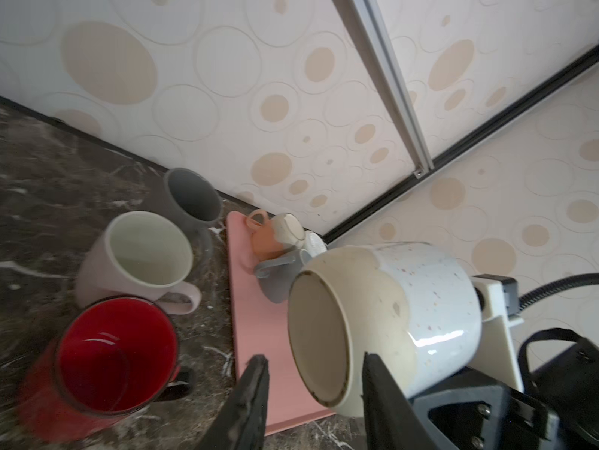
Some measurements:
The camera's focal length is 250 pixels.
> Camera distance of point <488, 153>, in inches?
29.4
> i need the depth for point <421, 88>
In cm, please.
56.1
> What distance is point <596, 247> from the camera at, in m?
0.563
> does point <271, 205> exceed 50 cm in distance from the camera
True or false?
true
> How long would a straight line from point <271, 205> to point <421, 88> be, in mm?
470
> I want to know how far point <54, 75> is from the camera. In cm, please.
35.6
